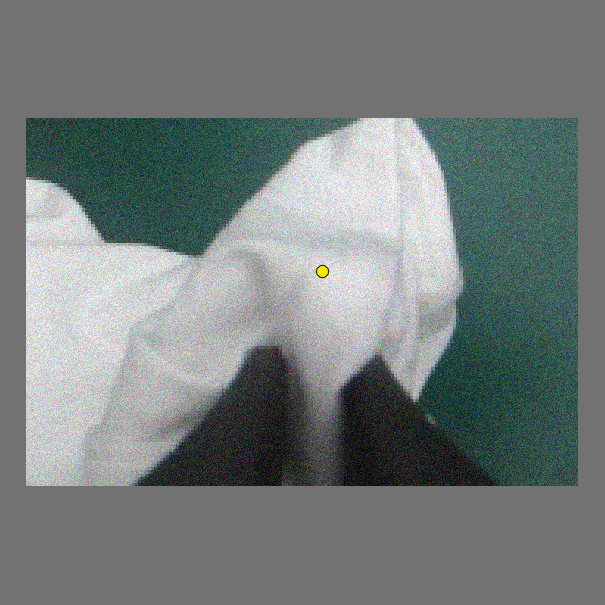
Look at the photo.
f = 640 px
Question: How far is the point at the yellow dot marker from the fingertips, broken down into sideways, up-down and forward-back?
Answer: 1 mm to the right, then 28 mm up, then 5 mm back

